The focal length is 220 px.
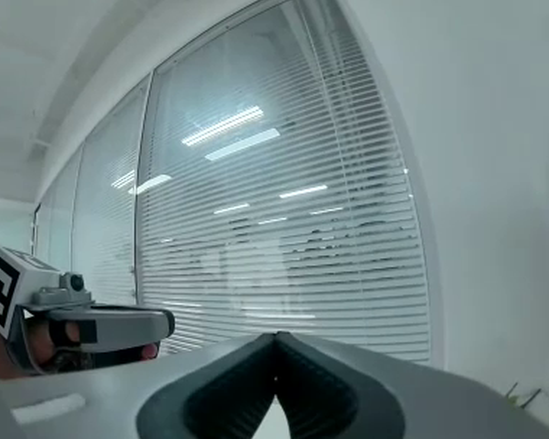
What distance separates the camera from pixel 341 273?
1.749 feet

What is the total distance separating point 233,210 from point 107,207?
99.4cm

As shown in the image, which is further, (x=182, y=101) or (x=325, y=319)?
(x=182, y=101)

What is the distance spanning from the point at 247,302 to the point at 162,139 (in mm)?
859

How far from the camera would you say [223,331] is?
66.1 cm

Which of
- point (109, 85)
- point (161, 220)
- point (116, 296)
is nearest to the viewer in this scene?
point (161, 220)

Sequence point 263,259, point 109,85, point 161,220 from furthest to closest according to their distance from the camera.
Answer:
point 109,85
point 161,220
point 263,259

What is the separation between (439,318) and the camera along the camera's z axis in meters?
0.41

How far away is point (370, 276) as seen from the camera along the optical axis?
0.50 meters

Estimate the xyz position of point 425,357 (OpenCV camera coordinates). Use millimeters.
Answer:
(358, 326, 400)

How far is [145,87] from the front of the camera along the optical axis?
1.18 m

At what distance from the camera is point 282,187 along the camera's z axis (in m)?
0.64

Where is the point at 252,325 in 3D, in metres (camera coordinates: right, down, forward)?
(-0.068, 0.324, 0.621)

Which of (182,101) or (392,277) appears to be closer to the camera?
(392,277)

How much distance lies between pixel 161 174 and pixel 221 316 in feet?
2.22

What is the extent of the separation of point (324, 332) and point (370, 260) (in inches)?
8.83

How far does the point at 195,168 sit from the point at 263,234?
0.41 m

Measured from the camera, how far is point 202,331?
0.70 m

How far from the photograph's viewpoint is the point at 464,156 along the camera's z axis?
41.8 centimetres

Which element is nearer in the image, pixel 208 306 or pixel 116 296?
pixel 208 306

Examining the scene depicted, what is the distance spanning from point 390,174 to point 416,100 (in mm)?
227

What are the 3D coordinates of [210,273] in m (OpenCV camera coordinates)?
(-0.220, 0.185, 0.715)

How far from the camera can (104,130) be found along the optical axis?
1.39 m
